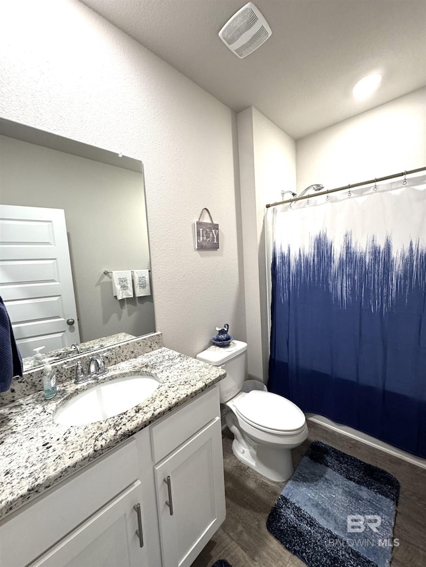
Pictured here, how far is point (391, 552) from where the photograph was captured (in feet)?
3.46

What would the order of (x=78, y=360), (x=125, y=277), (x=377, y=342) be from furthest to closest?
(x=377, y=342) > (x=125, y=277) > (x=78, y=360)

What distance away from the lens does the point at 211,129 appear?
67.3 inches

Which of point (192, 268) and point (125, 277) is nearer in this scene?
point (125, 277)

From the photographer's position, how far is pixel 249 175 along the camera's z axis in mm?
1891

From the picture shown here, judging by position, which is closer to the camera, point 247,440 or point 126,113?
point 126,113

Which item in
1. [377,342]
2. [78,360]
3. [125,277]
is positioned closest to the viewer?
[78,360]

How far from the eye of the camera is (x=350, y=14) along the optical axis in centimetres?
118

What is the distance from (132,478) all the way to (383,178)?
6.56ft

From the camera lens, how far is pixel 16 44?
0.92m

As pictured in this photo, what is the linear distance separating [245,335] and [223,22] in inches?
81.2

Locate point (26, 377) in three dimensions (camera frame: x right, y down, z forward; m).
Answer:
(-0.77, 0.39, 0.93)

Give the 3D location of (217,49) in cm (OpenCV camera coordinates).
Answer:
(3, -138, 134)

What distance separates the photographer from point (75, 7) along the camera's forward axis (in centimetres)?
106

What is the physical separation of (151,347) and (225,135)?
1706mm

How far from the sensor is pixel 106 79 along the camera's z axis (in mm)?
1166

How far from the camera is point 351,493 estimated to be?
133 centimetres

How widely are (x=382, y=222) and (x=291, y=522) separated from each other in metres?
1.82

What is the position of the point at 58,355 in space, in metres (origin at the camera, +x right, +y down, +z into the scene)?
(-0.71, 0.33, 1.05)

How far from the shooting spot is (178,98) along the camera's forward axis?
1495mm

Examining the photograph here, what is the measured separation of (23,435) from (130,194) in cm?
114

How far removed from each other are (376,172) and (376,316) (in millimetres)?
1265

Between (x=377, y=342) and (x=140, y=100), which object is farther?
(x=377, y=342)
